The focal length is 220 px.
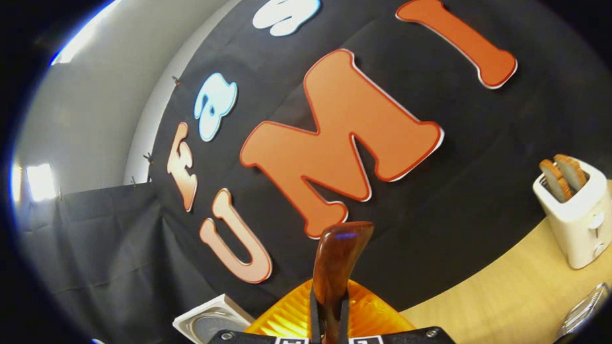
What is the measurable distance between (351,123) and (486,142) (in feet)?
0.853

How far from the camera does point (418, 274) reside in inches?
14.56

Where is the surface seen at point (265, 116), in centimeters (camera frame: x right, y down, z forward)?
(-9.4, -14.3, 46.0)

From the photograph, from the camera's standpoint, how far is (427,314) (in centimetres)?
34.4

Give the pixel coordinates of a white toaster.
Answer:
(579, 214)

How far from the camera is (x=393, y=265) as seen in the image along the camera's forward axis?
384mm

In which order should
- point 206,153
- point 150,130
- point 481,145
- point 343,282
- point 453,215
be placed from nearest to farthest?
point 343,282, point 481,145, point 453,215, point 206,153, point 150,130

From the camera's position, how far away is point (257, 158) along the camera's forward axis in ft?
1.513

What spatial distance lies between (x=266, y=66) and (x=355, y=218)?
0.451m

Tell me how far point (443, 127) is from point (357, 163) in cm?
17.6

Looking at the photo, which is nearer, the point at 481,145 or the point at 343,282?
the point at 343,282

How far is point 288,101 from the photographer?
42.2cm

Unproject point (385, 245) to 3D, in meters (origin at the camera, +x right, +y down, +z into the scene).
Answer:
(0.160, 0.168, 0.381)

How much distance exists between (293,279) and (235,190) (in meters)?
0.303

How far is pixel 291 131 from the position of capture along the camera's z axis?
41.6 centimetres

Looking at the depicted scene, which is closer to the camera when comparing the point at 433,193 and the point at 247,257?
the point at 433,193

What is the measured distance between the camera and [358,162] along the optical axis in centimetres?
37.0

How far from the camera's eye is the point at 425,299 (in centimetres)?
38.1
